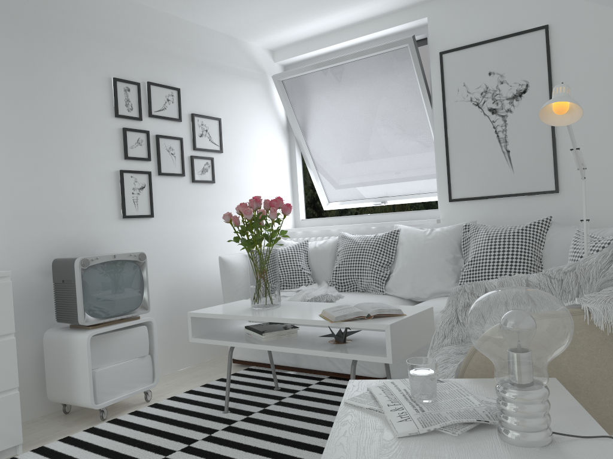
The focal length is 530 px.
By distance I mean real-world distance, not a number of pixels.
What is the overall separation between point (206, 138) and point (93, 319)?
5.58ft

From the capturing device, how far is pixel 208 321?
2937 mm

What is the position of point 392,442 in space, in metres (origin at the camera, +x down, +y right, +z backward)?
(0.40, 0.16, -0.99)

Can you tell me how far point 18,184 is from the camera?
2831mm

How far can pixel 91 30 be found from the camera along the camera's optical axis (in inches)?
127

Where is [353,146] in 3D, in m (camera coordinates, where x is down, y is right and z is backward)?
(-0.71, 0.40, -4.55)

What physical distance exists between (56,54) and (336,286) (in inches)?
88.9

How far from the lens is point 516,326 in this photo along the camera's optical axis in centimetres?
89

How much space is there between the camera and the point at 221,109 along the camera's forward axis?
4.11 metres

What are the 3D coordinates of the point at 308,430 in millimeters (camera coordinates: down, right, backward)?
(916, 10, -2421)

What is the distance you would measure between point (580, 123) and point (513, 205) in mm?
644

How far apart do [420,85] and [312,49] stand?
104 centimetres

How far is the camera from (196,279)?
381 centimetres

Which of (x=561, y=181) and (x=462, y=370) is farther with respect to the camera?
(x=561, y=181)

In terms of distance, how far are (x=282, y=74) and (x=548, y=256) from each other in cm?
259

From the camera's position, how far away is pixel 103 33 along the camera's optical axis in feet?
10.8

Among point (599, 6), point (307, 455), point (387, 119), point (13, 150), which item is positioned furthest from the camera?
point (387, 119)

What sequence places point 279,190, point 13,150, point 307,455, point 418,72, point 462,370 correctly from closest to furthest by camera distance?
point 462,370, point 307,455, point 13,150, point 418,72, point 279,190

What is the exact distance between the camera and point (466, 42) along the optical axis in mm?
3683

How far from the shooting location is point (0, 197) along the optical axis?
2.75 meters

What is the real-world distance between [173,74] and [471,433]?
3338mm

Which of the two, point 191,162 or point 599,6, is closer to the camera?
point 599,6

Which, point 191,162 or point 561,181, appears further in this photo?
point 191,162
